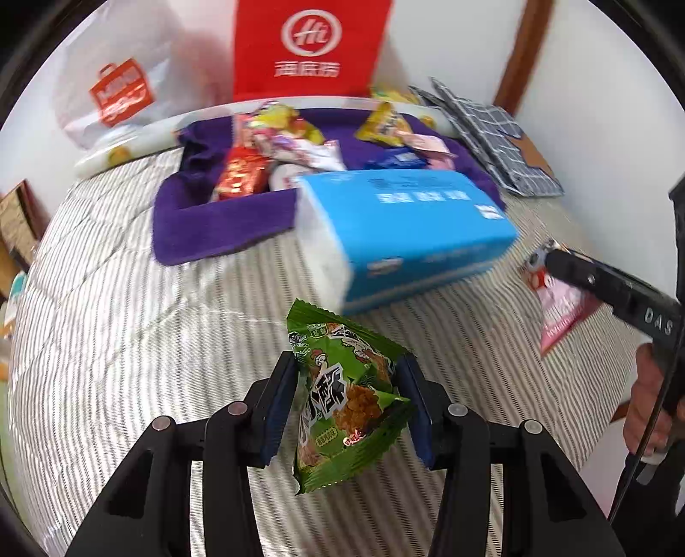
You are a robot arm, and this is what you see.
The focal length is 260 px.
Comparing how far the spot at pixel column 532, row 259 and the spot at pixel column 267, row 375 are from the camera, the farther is the spot at pixel column 532, row 259.
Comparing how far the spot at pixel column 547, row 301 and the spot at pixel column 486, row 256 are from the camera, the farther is the spot at pixel column 486, row 256.
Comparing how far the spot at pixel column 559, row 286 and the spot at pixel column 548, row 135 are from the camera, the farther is the spot at pixel column 548, row 135.
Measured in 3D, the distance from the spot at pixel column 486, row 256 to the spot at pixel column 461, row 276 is 2.7 cm.
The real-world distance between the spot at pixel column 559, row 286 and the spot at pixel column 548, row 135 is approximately 64.6 cm.
